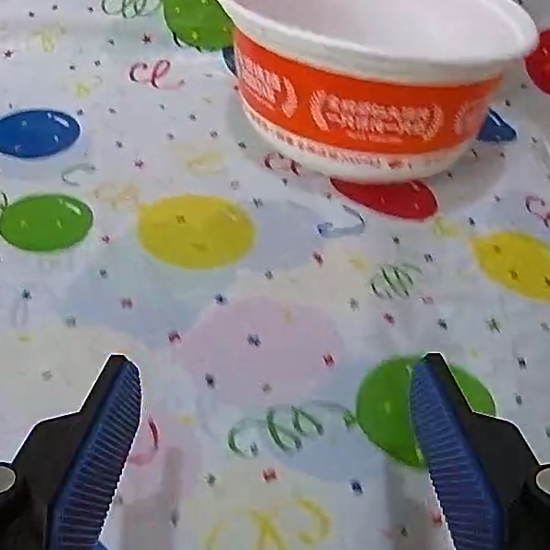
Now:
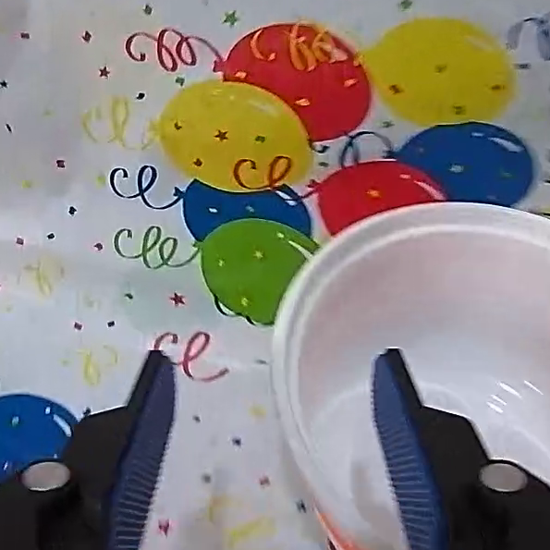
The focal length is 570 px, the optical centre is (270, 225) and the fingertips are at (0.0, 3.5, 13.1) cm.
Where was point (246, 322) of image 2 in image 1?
[196, 50]
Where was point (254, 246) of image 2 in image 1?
out of view
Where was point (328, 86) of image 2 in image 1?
out of view
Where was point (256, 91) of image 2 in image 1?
out of view
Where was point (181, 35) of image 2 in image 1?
out of view
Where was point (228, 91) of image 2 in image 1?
out of view
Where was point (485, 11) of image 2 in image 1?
out of view
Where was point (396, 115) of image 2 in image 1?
out of view
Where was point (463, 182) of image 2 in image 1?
out of view
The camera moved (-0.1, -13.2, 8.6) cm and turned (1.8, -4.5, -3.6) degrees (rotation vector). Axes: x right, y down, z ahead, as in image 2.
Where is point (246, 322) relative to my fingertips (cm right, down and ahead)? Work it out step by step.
Same point in image 1: (196, 50)
Lens distortion: small
Corrected for the turn = (196, 50) rotated by (-1.8, 4.5, 3.6) degrees = (252, 68)
Parallax in y = 68 − 322 = -254 px
Pixels from centre = 68 − 225 = -157 px
Depth = (focal length × move down − pixels from centre × move ahead) / parallax = (570 × (-13.2) − (-157) × 8.6) / (-254) = (-7524 − (-1350.2)) / (-254) = -6173.8 / (-254) = 24.3 cm
Right of the camera = (x − centre x) × depth / focal length = (246 − 270) × 24.3 / 570 = -1.0 cm
Down from the camera = (y − centre y) × depth / focal length = (322 − 225) × 24.3 / 570 = 4.1 cm
From the fingertips = (right, down, depth) − fingertips = (-1.0, 4.1, 24.3) − (0.0, 3.5, 13.1) = (-1.0, 0.6, 11.2) cm
If I closed now, would that point be between the fingertips? no
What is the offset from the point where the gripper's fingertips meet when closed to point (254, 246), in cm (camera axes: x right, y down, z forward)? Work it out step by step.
Same point in image 1: out of view, so can't triangulate
Estimated depth ≈ 22.4 cm
Right of the camera = (x − centre x) × depth / focal length = (254 − 270) × 22.4 / 570 = -0.6 cm
Down from the camera = (y − centre y) × depth / focal length = (246 − 225) × 22.4 / 570 = 0.8 cm
From the fingertips = (right, down, depth) − fingertips = (-0.6, 0.8, 22.4) − (0.0, 3.5, 13.1) = (-0.6, -2.7, 9.3) cm
If I closed now, would that point be between the fingertips? no
